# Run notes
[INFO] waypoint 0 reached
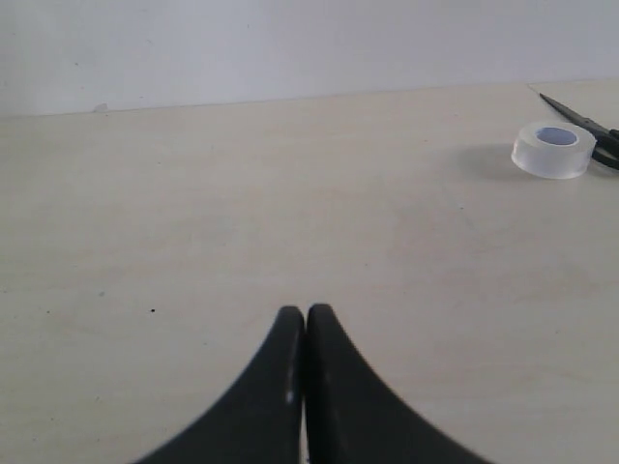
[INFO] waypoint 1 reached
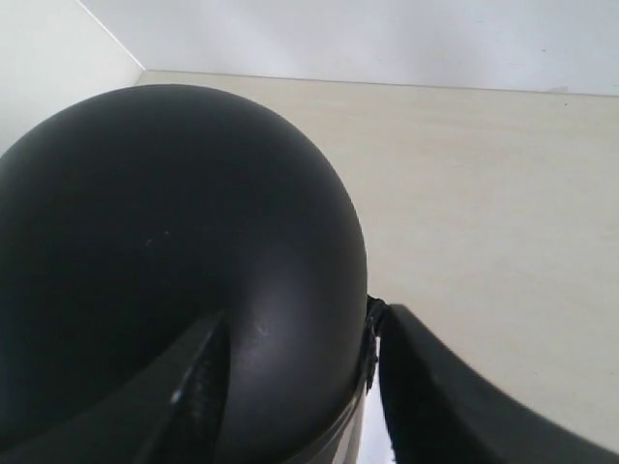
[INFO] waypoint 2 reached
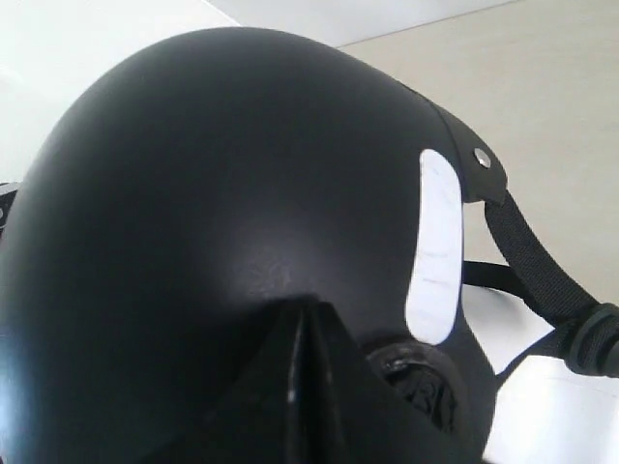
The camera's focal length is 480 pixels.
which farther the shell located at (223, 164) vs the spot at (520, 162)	the spot at (520, 162)
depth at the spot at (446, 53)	680 millimetres
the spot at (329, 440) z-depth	66 millimetres
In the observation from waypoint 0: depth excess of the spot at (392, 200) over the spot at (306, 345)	372 millimetres
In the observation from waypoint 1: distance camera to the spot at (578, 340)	444 millimetres
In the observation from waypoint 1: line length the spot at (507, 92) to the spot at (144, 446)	660 millimetres
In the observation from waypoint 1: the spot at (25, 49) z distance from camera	848 millimetres
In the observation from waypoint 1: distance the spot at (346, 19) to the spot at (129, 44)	581 millimetres
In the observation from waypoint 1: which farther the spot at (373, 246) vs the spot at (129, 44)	the spot at (129, 44)
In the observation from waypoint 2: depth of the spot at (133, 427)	108 millimetres
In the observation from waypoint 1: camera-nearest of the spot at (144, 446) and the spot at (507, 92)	the spot at (144, 446)
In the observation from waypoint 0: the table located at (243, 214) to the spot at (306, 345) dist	370 millimetres
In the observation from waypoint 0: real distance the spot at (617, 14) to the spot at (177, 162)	603 millimetres
